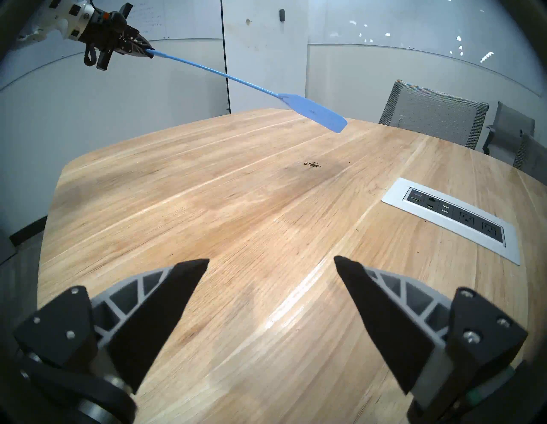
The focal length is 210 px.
Check the photo: how much farther is the point at 200,104 than the point at 242,253?
Answer: 70.8 in
Judge whether the point at 277,101 lies more than 40 in away from the camera. True or false?
Answer: True
Estimate the camera's range to the point at 309,193.
Answer: 14.3 in
Does the gap between the lens and the point at 468,221 exceed 7 in? True or false?
Answer: True
Next: depth of the point at 326,234 minus depth of the point at 157,337.
Answer: 8.1 in
Now find how far the point at 468,221 is from the point at 242,253.
Answer: 14.4 in
